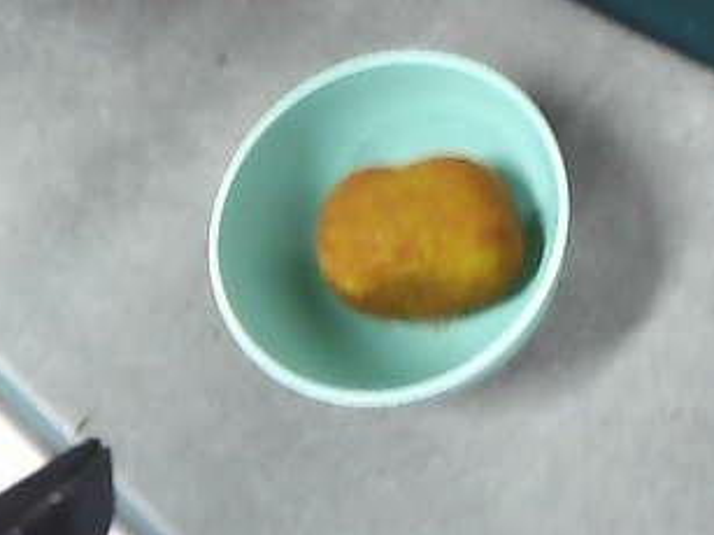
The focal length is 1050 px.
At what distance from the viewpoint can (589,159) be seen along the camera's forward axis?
376 mm

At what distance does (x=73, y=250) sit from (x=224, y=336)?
0.268ft

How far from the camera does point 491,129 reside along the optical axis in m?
0.36

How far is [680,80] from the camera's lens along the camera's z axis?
37.3 cm

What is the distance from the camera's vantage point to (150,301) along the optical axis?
0.42 m

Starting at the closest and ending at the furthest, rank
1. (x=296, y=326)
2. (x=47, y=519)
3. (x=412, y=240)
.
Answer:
(x=47, y=519) < (x=412, y=240) < (x=296, y=326)

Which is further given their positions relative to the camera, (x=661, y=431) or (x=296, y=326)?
(x=296, y=326)

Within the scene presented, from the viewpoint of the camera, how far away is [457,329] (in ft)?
1.20

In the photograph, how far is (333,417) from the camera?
0.38 m

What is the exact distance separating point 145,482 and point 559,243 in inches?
7.09

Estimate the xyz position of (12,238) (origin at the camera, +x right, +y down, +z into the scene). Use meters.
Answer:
(-0.143, -0.013, 0.451)

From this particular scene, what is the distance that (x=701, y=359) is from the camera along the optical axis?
1.112ft

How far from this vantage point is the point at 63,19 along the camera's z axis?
0.48m

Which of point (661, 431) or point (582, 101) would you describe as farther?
point (582, 101)

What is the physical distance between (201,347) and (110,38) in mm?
156

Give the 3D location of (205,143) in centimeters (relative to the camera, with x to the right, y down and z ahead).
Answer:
(-6.2, -5.1, 43.5)

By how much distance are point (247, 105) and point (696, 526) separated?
23.8 centimetres

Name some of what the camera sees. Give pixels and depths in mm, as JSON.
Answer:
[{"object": "bowl", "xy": [391, 359], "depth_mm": 365}]
